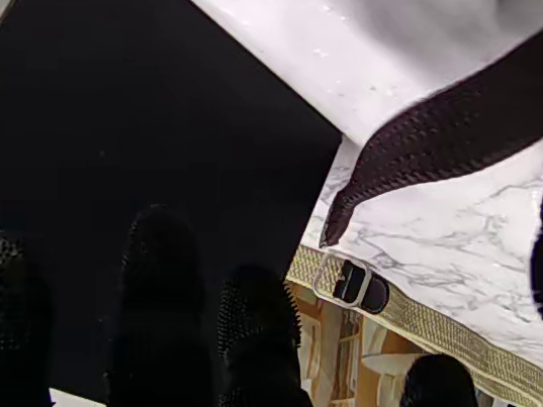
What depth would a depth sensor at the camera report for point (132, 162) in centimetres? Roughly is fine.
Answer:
Approximately 19 centimetres.
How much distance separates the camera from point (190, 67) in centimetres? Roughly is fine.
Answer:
Approximately 20 centimetres.
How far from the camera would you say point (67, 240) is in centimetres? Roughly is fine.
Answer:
Approximately 18 centimetres.
